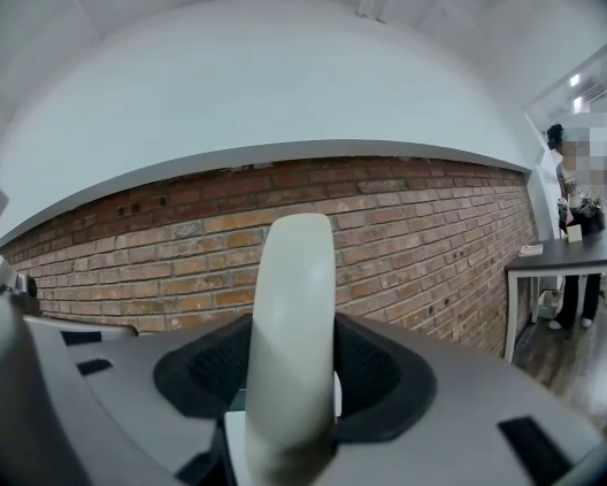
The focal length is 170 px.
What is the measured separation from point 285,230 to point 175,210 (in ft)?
1.882

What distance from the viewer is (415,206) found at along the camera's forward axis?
662mm

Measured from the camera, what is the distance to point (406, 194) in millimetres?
659

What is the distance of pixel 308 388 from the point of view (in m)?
0.077

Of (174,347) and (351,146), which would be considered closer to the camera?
(174,347)

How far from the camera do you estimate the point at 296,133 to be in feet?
1.460

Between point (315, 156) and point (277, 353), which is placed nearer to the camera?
point (277, 353)

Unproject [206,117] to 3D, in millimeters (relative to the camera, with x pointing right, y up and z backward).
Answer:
(-293, 379, -405)

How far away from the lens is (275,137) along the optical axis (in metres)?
0.433

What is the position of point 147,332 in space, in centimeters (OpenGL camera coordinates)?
(-52.4, -31.9, -43.3)

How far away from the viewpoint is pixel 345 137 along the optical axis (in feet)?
1.549

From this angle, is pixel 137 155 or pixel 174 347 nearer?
pixel 174 347

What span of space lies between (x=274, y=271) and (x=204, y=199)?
54.3 cm

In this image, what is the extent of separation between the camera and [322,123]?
465mm

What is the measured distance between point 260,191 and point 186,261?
1.096 ft

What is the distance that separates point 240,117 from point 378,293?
735 millimetres

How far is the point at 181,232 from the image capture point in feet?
1.615

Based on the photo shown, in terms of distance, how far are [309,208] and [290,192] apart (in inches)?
3.40

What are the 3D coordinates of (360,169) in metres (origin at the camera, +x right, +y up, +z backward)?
(0.225, 0.285, -0.630)

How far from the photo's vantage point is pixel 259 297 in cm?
10.0

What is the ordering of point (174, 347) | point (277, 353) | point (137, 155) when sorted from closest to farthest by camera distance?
point (174, 347), point (277, 353), point (137, 155)

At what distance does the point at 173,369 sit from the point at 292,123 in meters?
0.569

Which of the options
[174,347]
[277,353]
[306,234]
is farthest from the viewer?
[306,234]
